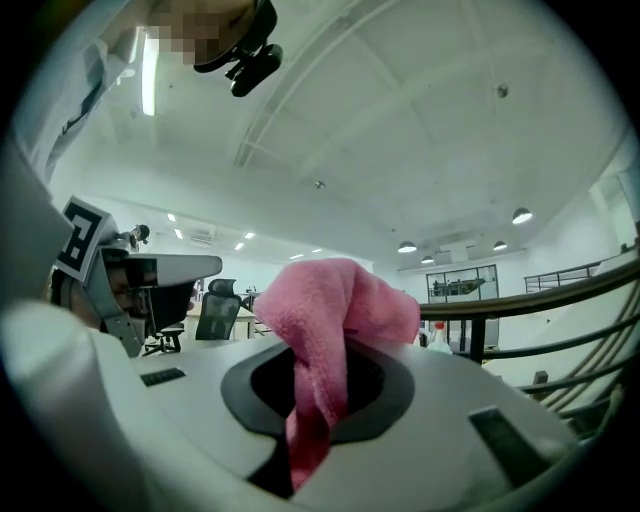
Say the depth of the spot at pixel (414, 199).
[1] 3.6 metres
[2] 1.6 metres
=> 1
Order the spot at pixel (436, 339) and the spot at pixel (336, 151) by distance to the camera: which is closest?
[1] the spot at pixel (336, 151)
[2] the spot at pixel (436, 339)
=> 2
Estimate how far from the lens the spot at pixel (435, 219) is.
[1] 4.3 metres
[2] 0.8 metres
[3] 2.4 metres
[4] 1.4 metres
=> 1
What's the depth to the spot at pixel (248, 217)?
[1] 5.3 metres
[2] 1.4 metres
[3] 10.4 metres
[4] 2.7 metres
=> 4
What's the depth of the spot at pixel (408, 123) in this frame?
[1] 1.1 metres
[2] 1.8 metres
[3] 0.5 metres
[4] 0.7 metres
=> 2
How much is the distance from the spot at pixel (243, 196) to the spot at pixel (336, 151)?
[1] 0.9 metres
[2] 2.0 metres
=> 2
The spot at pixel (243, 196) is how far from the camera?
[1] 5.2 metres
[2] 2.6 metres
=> 2
